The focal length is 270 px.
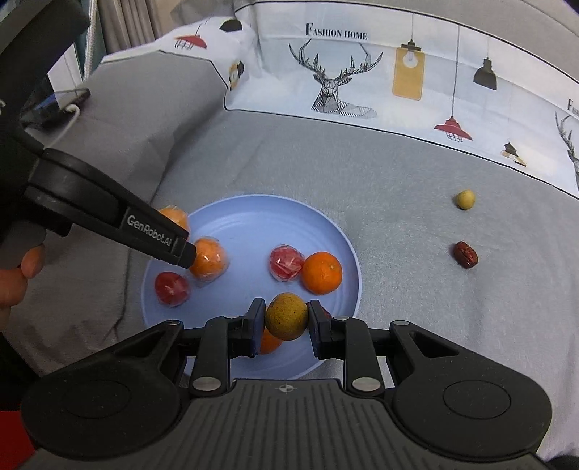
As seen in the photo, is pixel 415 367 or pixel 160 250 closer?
pixel 415 367

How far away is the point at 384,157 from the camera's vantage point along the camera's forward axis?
14.61 inches

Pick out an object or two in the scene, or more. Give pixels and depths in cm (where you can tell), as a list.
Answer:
- small yellow-green fruit [465,200]: 29.2 cm
- yellow-green round fruit [287,315]: 13.2 cm
- date [466,254]: 24.7 cm
- deer-print cover [362,72]: 45.8 cm
- phone [62,103]
- wrapped red fruit [286,262]: 24.0 cm

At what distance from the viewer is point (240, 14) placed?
45.2 cm

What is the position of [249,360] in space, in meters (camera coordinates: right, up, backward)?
(-0.032, -0.096, -0.205)

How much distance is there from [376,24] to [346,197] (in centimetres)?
40.2

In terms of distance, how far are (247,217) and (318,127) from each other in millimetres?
234

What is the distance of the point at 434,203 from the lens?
0.311m

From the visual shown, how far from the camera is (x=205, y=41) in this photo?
393 mm

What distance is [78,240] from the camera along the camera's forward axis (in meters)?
0.228

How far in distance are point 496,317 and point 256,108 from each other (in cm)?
50.8

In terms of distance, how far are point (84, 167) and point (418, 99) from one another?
557 mm

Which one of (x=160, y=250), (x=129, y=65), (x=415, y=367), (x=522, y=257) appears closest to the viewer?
(x=415, y=367)

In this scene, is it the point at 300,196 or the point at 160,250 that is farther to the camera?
the point at 300,196

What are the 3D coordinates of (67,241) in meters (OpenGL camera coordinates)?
(-0.231, 0.001, -0.214)

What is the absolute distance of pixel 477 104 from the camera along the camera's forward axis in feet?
1.300

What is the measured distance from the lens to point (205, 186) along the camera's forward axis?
1.137ft

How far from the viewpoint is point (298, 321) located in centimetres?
13.2
